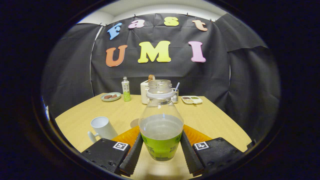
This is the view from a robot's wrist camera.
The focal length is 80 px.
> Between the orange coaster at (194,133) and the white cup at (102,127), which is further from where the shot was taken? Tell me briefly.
Looks like the white cup.
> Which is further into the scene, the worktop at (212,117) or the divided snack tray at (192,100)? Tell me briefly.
The farther one is the divided snack tray.
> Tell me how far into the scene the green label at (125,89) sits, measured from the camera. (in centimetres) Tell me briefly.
I'd estimate 57.2 cm.
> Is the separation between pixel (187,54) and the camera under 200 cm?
Yes
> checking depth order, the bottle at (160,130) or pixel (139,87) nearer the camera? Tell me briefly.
The bottle at (160,130) is closest.
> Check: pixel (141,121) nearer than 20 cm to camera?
Yes
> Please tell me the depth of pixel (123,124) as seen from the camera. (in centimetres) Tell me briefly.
Maybe 30.8 cm.
